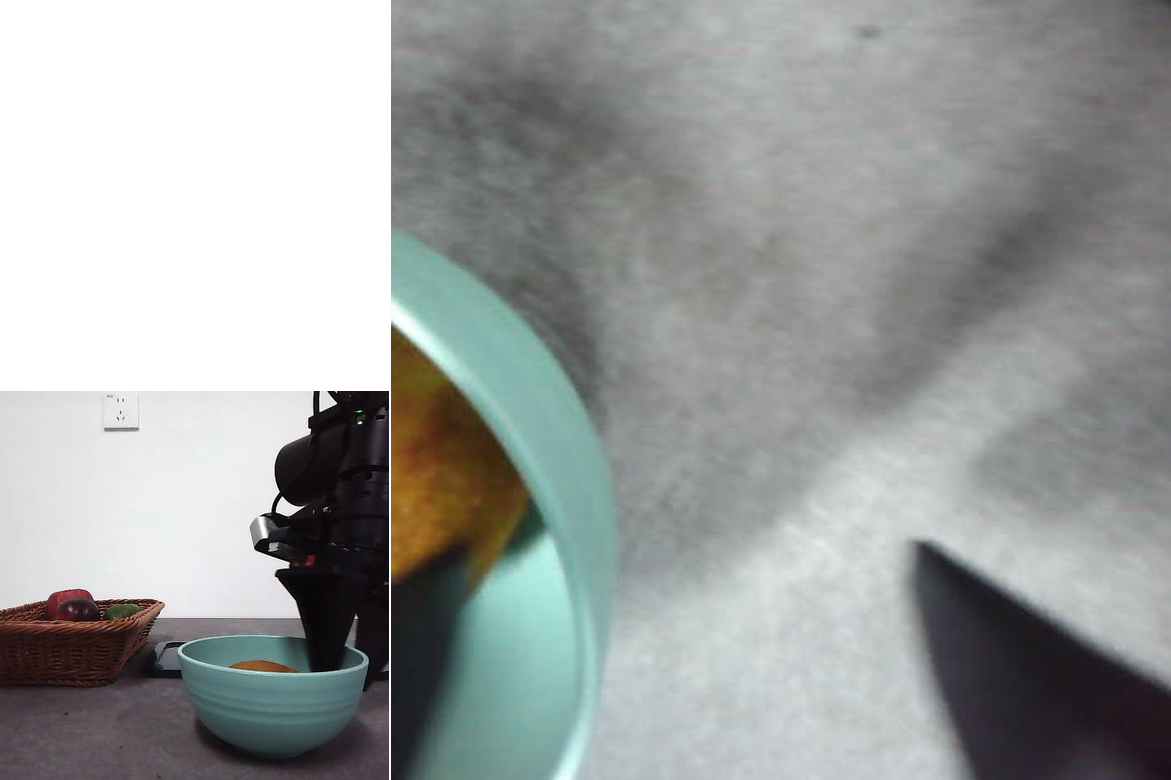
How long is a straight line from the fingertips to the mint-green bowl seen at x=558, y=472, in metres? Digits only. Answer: 0.037
